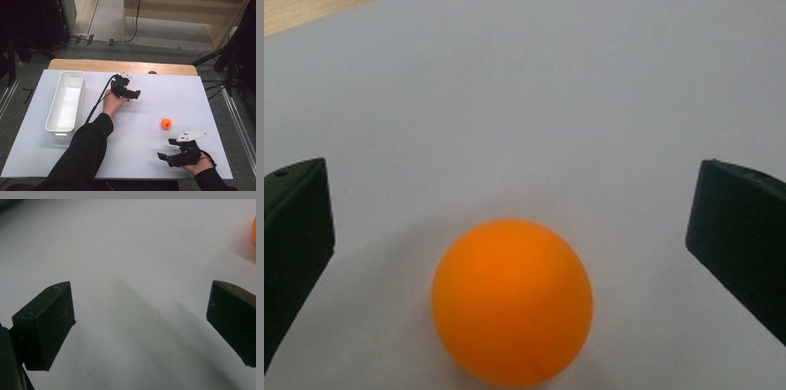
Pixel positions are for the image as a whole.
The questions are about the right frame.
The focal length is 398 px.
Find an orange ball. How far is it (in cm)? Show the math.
Location: (513, 301)
Endpoints: (444, 348), (578, 259)
Span in pixels = √((578 - 444)² + (348 - 259)²) = 161 px
True span ≈ 3.8 cm
Depth = focal length × true span / span in pixels = 398 × 3.8 / 161 = 9.4 cm
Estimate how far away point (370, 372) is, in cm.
10.7
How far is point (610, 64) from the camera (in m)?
0.180
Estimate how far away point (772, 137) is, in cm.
16.6
